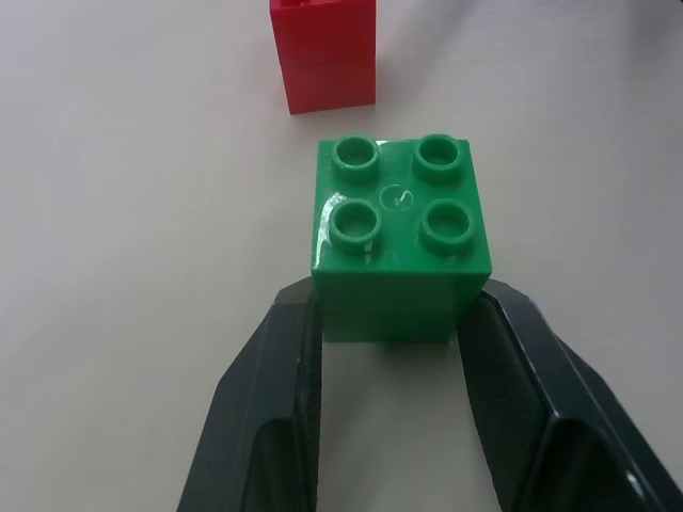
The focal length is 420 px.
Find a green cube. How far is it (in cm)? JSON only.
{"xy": [401, 260], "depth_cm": 7.5}
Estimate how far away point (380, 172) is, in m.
0.09
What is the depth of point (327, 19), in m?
0.12
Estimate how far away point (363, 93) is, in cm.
14.7
